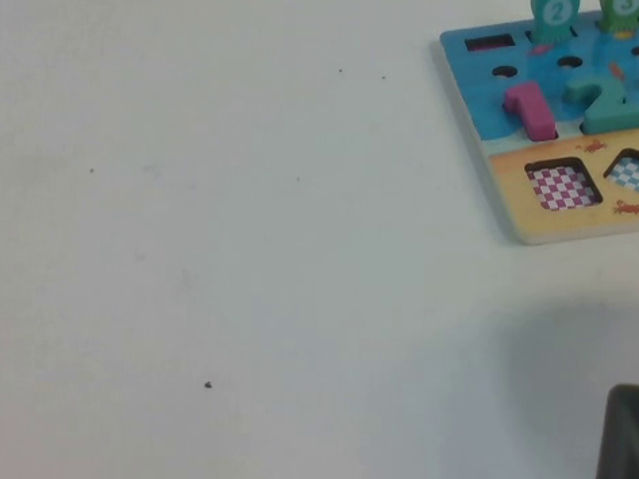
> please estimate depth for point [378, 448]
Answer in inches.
I'd say 10.5 in.
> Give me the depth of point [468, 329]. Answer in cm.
Somewhere near 30.2 cm.
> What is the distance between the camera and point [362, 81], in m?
It's 0.454 m away.
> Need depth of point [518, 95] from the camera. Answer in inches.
Looks like 15.7 in.
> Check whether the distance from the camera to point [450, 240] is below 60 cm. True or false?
true
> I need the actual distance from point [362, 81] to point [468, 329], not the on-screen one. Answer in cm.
The distance is about 19.6 cm.
